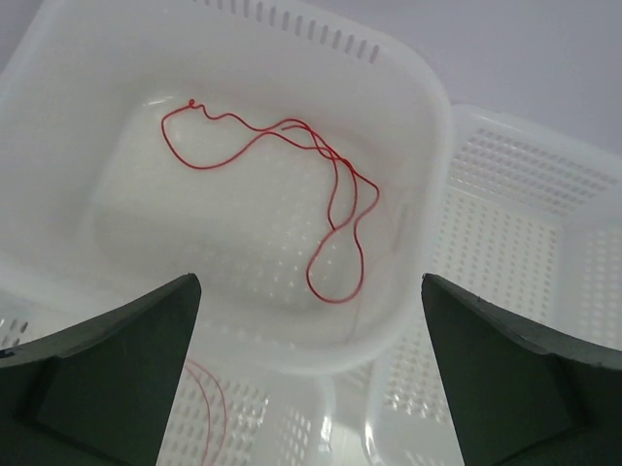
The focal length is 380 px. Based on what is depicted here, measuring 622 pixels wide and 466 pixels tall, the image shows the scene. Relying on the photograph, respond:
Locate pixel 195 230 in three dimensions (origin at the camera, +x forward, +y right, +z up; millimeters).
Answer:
(410, -126, 9)

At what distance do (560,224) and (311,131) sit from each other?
1.068 feet

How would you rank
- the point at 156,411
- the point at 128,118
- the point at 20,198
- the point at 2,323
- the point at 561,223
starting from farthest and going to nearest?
the point at 561,223, the point at 128,118, the point at 2,323, the point at 20,198, the point at 156,411

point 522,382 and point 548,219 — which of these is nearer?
point 522,382

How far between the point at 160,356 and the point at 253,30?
0.317 meters

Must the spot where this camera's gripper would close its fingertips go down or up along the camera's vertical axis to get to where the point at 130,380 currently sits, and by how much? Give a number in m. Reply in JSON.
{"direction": "down", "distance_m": 0.018}

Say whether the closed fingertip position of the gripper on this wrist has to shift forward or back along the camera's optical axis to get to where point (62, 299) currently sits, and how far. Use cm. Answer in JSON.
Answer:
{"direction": "forward", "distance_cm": 9.2}

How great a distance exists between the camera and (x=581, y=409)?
0.061 metres

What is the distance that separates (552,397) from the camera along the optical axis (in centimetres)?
6.8

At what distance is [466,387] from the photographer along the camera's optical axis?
10.7 cm

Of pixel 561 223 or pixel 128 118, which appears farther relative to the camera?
pixel 561 223

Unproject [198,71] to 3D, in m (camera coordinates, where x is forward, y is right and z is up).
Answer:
(0.402, -0.122, 0.178)

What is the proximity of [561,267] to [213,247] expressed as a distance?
0.408 metres

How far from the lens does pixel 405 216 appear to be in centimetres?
33.3

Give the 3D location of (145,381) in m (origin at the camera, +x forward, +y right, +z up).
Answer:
(0.103, -0.046, -0.039)

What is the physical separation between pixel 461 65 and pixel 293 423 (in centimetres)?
34.2

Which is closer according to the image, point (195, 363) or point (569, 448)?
point (569, 448)

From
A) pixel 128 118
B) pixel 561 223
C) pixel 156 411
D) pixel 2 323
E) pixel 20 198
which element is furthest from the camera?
pixel 561 223

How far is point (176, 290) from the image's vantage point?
12.5 cm

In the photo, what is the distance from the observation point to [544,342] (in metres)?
0.080

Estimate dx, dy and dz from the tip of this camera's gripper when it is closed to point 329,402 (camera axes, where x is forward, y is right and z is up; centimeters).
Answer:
(14.0, 1.4, -10.7)

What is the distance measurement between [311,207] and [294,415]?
0.714 ft

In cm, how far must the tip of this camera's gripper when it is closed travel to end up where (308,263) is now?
26.6

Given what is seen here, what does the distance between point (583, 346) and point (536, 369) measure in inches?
0.61

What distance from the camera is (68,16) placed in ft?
0.994

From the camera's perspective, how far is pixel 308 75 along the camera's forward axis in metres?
0.371

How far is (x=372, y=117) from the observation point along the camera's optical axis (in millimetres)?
385
